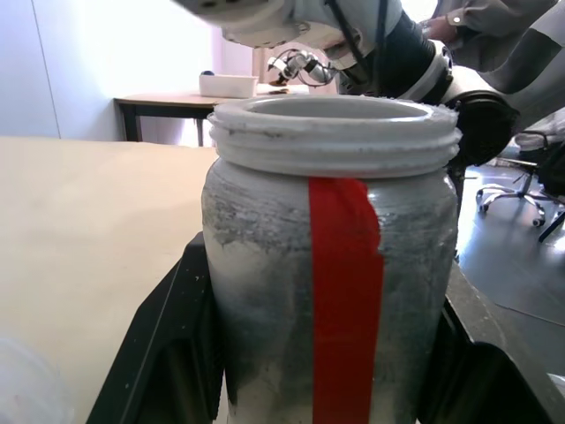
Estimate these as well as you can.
Compute the depth of pixel <320, 170> in camera coordinates. (in m) Number only.
0.054
How far from pixel <467, 295> is pixel <432, 310> in m? Number only.
0.011
So how far is pixel <248, 336> from pixel <438, 346> in m? Number only.
0.034
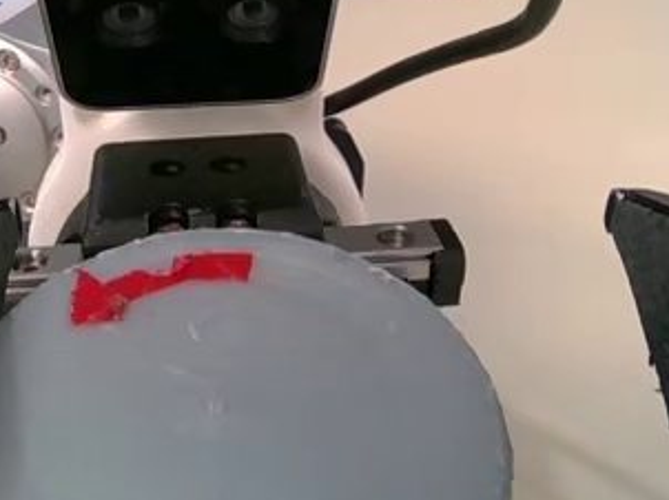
Compute the depth of pixel <116, 186> in camera coordinates. (in m) Number only.
0.135
How far from pixel <196, 399> is pixel <346, 368> in m? Number only.
0.013
So how far is pixel <116, 186> from pixel <187, 82> in m? Number only.
0.021
